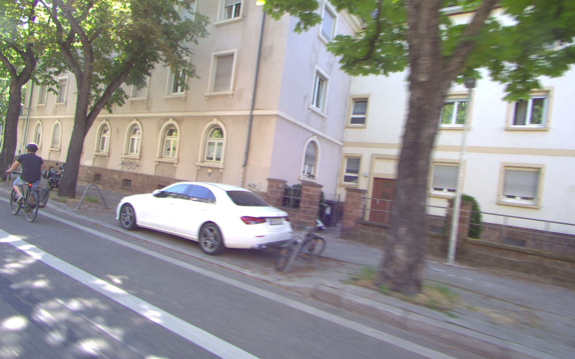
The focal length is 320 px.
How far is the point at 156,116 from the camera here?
53.4 ft

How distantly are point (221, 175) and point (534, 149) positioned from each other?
1264 centimetres

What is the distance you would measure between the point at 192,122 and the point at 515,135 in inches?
540

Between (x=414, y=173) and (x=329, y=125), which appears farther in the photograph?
(x=329, y=125)

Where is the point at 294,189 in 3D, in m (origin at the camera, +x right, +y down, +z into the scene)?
(0.27, 0.34, 12.07)

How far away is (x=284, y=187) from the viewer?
12.2 meters

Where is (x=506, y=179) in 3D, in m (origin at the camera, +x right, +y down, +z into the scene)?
(9.06, 0.01, 13.17)

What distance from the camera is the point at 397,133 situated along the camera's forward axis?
15699mm

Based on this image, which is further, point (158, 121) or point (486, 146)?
point (158, 121)

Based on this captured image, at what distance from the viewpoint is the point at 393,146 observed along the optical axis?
51.6 feet

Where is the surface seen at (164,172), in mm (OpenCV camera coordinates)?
(-5933, -326, 15758)

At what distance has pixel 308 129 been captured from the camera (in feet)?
46.3

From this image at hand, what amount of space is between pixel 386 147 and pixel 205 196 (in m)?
11.1

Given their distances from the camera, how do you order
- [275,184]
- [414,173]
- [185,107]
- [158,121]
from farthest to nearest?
[158,121] > [185,107] > [275,184] > [414,173]

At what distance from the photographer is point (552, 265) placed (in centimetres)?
736

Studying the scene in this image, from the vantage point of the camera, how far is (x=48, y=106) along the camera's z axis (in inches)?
929

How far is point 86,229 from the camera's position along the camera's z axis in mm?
8007

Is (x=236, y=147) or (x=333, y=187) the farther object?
(x=333, y=187)

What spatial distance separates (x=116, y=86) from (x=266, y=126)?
599cm

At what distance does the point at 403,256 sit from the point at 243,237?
3.08 meters

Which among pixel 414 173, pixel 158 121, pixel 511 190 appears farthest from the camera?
pixel 158 121

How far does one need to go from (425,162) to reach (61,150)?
79.0 feet

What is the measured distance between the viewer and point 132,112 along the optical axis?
694 inches
